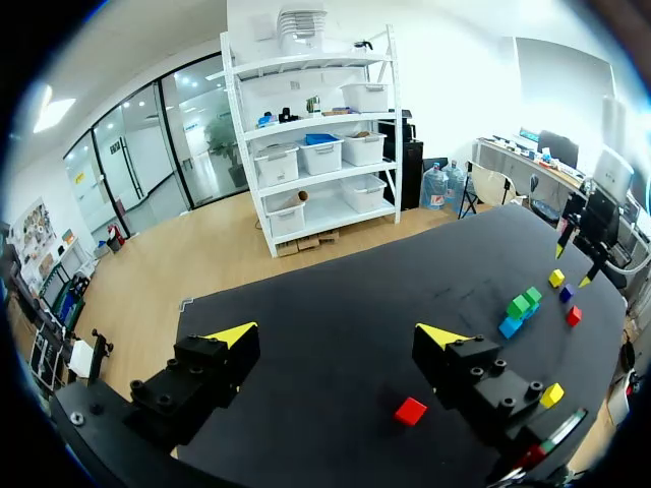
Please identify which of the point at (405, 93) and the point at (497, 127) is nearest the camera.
point at (405, 93)
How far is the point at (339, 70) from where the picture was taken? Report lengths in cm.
133
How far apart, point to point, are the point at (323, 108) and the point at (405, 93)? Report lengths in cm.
108
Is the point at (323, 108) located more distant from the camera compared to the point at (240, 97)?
Yes
